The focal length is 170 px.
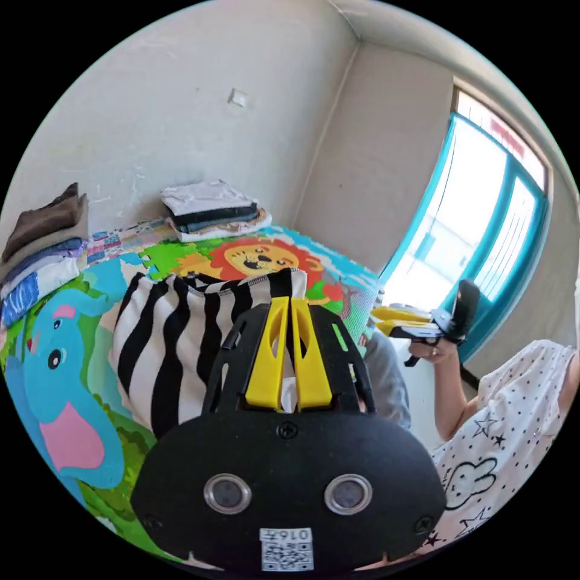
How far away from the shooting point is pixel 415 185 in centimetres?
115.5

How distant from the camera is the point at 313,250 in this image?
0.810 metres

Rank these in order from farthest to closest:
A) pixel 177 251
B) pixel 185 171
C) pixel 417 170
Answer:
pixel 417 170, pixel 185 171, pixel 177 251

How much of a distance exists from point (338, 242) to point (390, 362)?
5.243 feet

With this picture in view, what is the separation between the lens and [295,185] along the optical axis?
155.8cm

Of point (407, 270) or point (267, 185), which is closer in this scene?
point (267, 185)

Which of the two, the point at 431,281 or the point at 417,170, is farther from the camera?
the point at 431,281

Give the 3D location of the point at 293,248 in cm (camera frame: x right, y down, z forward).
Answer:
(0.6, -21.8, 77.1)

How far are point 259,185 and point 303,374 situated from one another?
1.476 metres

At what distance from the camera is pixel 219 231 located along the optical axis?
66.1cm

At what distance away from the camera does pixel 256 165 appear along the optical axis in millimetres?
1038

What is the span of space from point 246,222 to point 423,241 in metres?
1.874

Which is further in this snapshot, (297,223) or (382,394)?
(297,223)

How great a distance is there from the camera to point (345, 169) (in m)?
1.416

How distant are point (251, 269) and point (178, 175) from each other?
2.441 feet

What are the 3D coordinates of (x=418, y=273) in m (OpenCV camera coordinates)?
(1.507, -0.251, 1.704)

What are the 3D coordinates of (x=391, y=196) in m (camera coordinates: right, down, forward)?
(0.956, -0.957, 1.324)

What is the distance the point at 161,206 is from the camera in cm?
68.5

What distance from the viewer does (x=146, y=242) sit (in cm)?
52.1

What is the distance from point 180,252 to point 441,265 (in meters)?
2.351

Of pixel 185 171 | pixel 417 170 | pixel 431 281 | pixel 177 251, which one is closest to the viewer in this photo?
pixel 177 251

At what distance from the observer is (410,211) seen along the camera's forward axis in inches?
50.91

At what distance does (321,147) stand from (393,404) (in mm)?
2149
